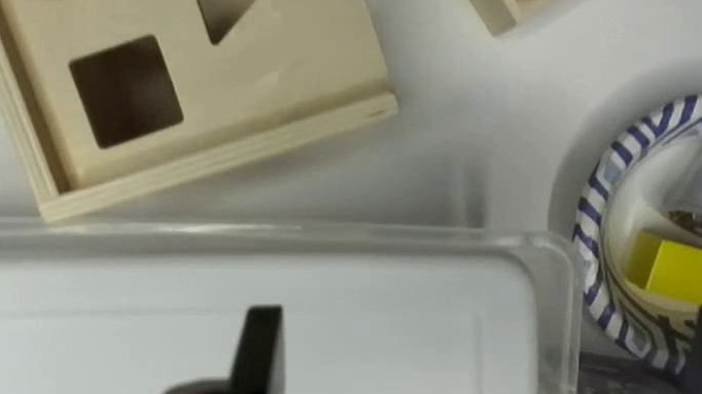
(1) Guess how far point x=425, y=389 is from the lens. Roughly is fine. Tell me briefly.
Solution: About 0.30 m.
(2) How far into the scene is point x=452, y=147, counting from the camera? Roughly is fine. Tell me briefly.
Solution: Somewhere near 0.39 m.
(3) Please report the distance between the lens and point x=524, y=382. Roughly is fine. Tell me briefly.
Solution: Roughly 0.30 m.
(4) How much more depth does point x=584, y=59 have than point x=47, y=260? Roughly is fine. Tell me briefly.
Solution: Something like 0.09 m.
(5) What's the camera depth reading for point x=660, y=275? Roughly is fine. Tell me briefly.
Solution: Somewhere near 0.39 m.
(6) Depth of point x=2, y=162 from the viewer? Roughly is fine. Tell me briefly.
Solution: I'd say 0.36 m.
